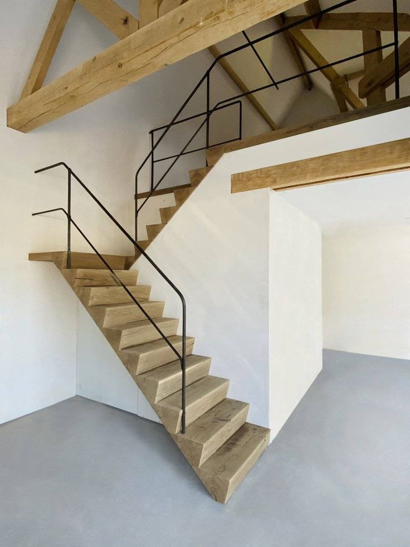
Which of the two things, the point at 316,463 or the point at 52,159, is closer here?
the point at 316,463

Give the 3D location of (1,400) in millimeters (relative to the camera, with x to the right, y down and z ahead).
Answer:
(-1948, 1213, 2850)

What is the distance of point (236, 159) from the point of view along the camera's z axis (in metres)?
2.71

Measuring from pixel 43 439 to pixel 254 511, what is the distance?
6.09ft

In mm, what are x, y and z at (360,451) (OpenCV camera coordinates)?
(1261, 1449, 2414)

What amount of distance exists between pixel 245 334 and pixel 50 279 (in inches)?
86.0

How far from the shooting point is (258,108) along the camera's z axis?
698cm

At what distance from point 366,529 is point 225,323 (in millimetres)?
1646

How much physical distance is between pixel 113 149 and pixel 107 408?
10.3 feet

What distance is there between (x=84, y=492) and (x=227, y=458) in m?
0.97

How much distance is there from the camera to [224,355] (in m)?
2.79

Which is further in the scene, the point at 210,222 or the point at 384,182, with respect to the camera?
the point at 210,222

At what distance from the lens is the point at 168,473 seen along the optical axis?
2.14 meters

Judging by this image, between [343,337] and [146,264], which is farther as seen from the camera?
[343,337]

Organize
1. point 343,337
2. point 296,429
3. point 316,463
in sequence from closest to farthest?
point 316,463 < point 296,429 < point 343,337

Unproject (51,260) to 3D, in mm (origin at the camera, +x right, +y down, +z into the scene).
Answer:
(-1476, -129, 2855)

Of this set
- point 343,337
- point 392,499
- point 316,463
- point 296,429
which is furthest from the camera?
point 343,337

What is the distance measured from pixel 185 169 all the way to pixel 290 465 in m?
4.68

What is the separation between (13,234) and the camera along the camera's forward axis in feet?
9.55

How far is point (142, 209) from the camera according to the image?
421 cm

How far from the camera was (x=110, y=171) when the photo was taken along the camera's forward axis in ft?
12.6

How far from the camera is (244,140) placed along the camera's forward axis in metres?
2.68

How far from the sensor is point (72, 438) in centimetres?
258
